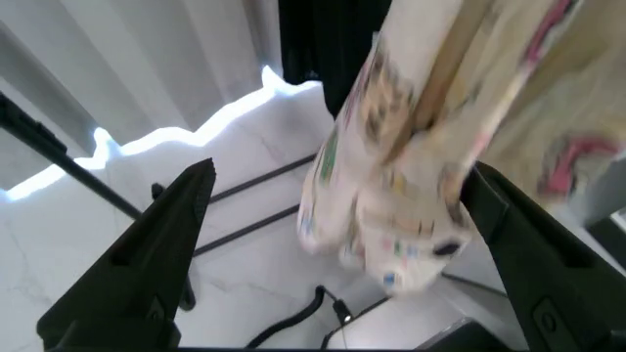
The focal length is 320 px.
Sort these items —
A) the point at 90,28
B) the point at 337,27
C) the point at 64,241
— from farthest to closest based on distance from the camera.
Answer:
the point at 64,241 > the point at 90,28 > the point at 337,27

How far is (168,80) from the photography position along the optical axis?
0.882 meters

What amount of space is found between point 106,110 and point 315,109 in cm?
64.4

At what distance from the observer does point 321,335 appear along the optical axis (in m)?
0.777

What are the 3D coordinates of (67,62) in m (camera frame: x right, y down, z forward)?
(-0.594, -0.286, 0.776)

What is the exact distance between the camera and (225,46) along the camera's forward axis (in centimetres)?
88.9

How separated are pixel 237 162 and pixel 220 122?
0.158 metres

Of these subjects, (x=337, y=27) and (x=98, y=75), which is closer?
(x=337, y=27)

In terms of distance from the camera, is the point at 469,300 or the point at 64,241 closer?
the point at 469,300

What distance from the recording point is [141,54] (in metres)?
0.798

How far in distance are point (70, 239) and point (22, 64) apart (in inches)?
18.59

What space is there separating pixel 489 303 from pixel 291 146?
2.321 feet

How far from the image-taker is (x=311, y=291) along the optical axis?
0.839 m

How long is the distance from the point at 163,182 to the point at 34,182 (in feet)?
1.254

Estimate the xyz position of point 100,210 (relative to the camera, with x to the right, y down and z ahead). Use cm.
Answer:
(-62.1, 9.8, 94.0)

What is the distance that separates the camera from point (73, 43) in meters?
0.745

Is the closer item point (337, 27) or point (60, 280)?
point (337, 27)

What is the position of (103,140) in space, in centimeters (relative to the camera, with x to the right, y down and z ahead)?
(-65.3, -12.0, 100.3)

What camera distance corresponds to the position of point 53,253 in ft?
2.895

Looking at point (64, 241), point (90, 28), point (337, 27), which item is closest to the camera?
point (337, 27)

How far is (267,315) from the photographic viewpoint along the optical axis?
2.657 ft

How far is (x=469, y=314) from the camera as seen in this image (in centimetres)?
56.4

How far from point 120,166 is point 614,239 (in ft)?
4.689
